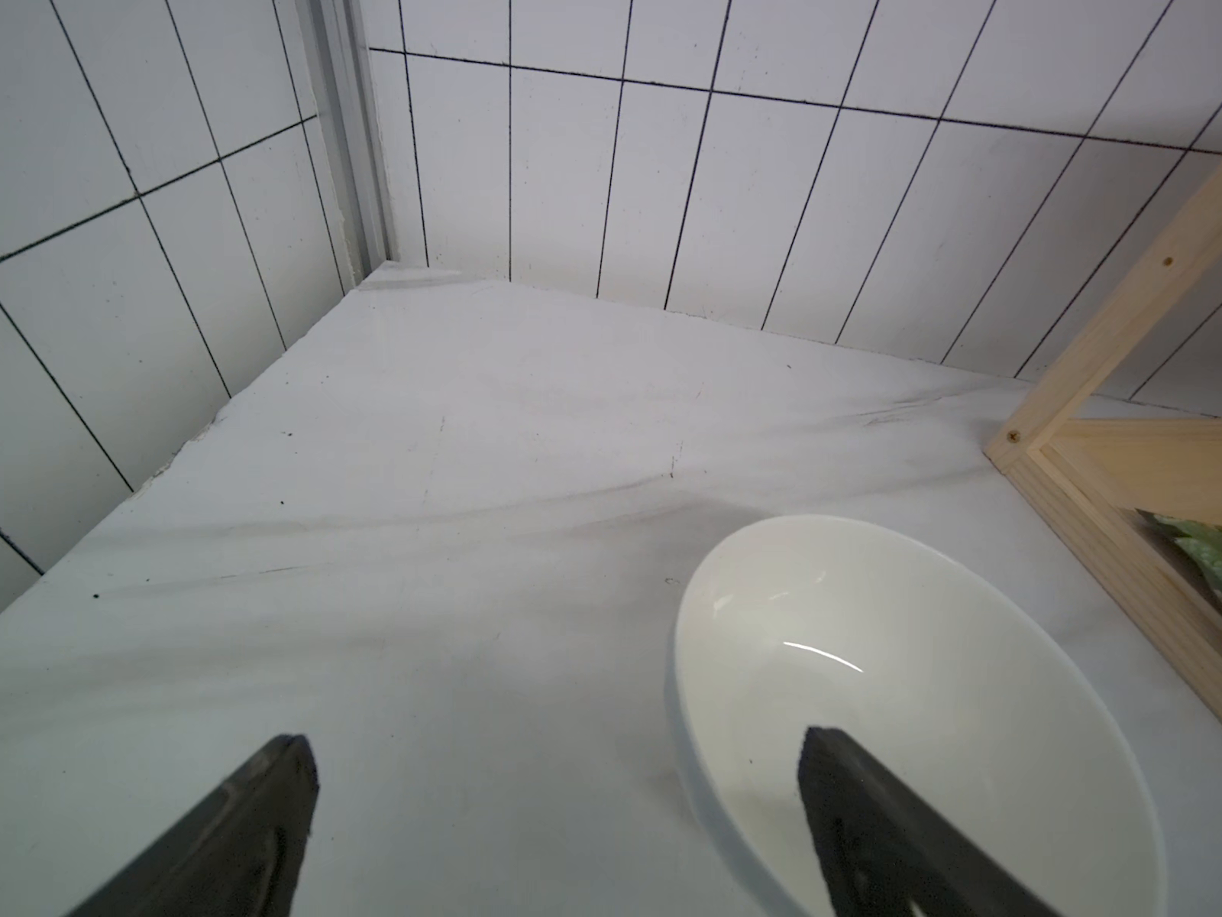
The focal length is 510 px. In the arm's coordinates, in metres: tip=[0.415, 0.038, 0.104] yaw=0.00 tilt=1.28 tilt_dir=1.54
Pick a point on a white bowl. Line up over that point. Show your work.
White bowl: pixel (896, 675)
Going straight down, the gripper lands at: (521, 863)
Gap right in the picture ≈ 0.125 m
Gap up in the picture ≈ 0.045 m
Picture right, in the arm's axes = (cos(yaw), sin(yaw)) = (cos(0.00), sin(0.00)) = (1.000, 0.000)
Picture up, in the arm's axes = (-sin(yaw), cos(yaw)) = (0.000, 1.000)
Move = gap right · picture right + gap up · picture up = 0.125 · (1.000, 0.000) + 0.045 · (0.000, 1.000) = (0.125, 0.045) m
Target = tip + move = (0.415, 0.038) + (0.125, 0.045) = (0.540, 0.083) m
Distance to move = √(0.125² + 0.045²) = 0.133 m
Lined up before the move (within 0.02 m)? 0.133 ≥ 0.02, so no
